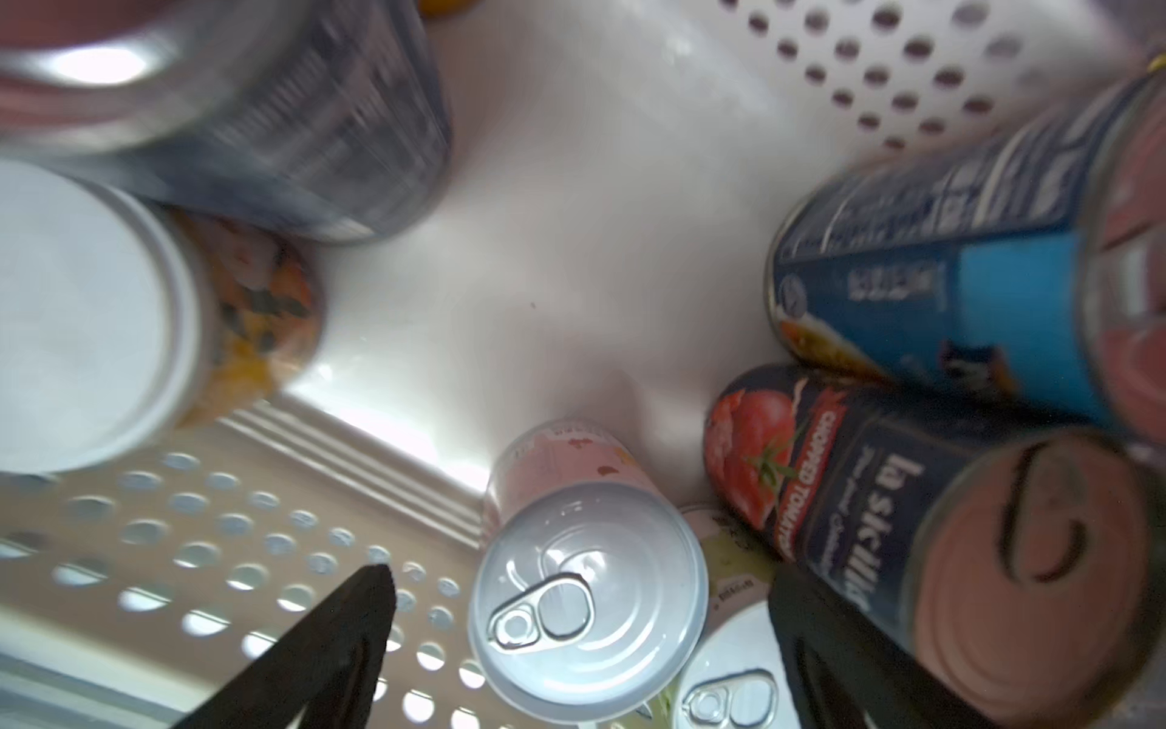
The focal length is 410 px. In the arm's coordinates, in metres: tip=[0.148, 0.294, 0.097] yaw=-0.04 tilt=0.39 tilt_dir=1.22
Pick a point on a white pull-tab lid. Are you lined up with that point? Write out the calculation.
White pull-tab lid: pixel (589, 598)
Going straight down, the gripper lands at: (567, 533)
Offset right in the image: about 0.006 m
Offset up in the image: about -0.018 m
Image right, in the arm's axes = (cos(yaw), sin(yaw)) = (cos(-0.04), sin(-0.04)) = (0.999, -0.040)
Image up, in the arm's axes = (-sin(yaw), cos(yaw)) = (0.040, 0.999)
Move = offset right * image right + offset up * image up = 0.006 * (0.999, -0.040) + (-0.018) * (0.040, 0.999) = (0.005, -0.018) m
New position = tip + move = (0.148, 0.294) + (0.005, -0.018) = (0.153, 0.276) m
Length of the move = sqrt(0.005^2 + (-0.018)^2) = 0.019 m
Lined up (within 0.02 m)? 0.019 < 0.02, so yes
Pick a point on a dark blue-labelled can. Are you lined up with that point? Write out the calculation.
Dark blue-labelled can: pixel (969, 269)
Going straight down, the gripper lands at: (567, 533)
Offset right in the image: about 0.098 m
Offset up in the image: about 0.072 m
Image right, in the arm's axes = (cos(yaw), sin(yaw)) = (cos(-0.04), sin(-0.04)) = (0.999, -0.040)
Image up, in the arm's axes = (-sin(yaw), cos(yaw)) = (0.040, 0.999)
Move = offset right * image right + offset up * image up = 0.098 * (0.999, -0.040) + 0.072 * (0.040, 0.999) = (0.101, 0.068) m
New position = tip + move = (0.148, 0.294) + (0.101, 0.068) = (0.249, 0.362) m
Length of the move = sqrt(0.101^2 + 0.068^2) = 0.122 m
Lined up (within 0.02 m)? 0.122 >= 0.02, so no
